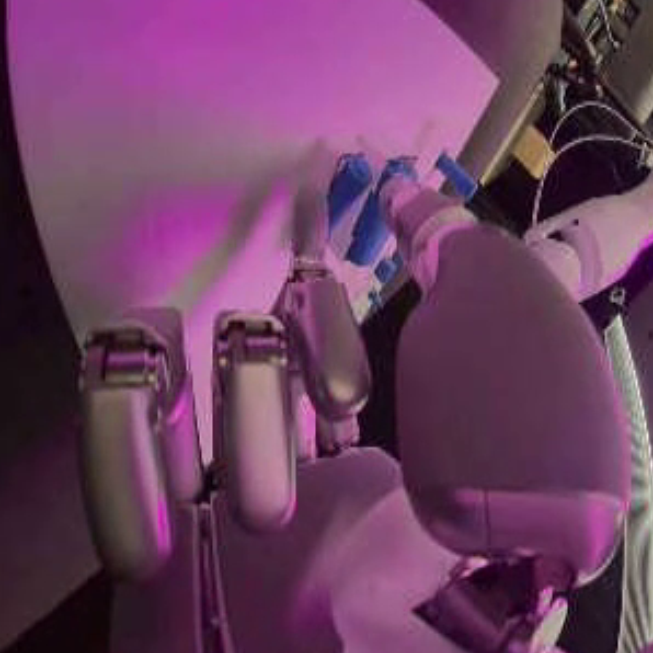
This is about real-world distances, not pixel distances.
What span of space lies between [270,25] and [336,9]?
1.09 inches

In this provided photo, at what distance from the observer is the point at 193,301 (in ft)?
0.42

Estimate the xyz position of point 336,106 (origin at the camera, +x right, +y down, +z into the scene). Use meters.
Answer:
(0.003, -0.076, 0.114)

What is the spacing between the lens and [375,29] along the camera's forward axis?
9.6cm

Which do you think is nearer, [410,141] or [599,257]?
[410,141]

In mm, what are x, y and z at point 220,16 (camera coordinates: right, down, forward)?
(-30, -63, 58)

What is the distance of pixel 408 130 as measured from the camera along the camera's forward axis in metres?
0.17

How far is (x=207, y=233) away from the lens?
109mm

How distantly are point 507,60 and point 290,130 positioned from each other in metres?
0.29

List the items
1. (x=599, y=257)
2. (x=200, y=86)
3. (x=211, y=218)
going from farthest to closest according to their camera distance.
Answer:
1. (x=599, y=257)
2. (x=211, y=218)
3. (x=200, y=86)

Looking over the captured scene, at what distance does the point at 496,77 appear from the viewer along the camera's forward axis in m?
0.23

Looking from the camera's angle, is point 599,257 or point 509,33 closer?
point 509,33

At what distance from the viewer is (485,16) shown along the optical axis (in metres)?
0.14

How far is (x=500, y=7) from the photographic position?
146 millimetres

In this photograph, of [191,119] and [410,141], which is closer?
[191,119]

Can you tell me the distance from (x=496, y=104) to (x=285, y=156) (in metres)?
0.34

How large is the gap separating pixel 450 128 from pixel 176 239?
239 mm

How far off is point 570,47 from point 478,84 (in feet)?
1.89

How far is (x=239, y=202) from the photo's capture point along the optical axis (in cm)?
11.2

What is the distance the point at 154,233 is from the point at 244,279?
0.200ft

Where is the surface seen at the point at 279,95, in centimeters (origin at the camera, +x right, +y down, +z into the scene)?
(-1.8, -6.4, 9.1)

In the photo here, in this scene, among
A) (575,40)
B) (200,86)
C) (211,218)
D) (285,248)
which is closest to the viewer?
(200,86)

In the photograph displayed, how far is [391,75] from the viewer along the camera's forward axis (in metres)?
0.12
